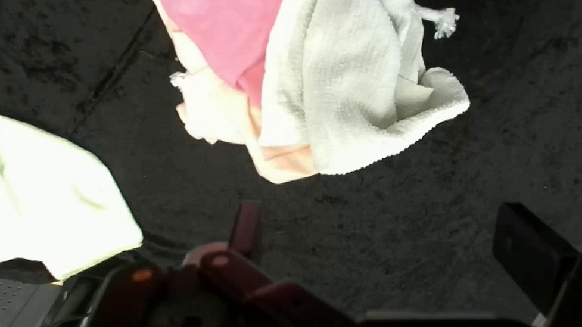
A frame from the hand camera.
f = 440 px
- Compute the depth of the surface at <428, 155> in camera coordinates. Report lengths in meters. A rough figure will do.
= 0.50
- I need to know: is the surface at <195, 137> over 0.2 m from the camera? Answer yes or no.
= yes
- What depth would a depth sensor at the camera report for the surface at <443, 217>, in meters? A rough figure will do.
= 0.54
